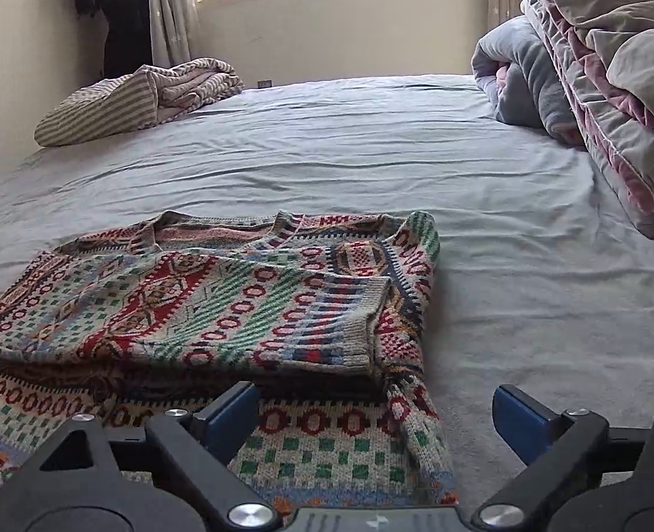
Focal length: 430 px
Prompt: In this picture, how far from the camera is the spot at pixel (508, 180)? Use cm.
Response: The spot at pixel (508, 180) sits about 49.7 cm away.

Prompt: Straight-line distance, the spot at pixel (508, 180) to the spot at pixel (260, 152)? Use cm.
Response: I get 40.6 cm.

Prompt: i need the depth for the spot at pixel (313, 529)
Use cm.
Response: The spot at pixel (313, 529) sits about 5.2 cm away.

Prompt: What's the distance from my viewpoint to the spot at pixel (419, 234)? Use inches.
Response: Close to 13.9 in.

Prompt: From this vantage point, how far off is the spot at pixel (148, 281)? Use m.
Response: Its depth is about 0.339 m.

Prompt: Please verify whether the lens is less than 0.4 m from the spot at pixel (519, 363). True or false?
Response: True.

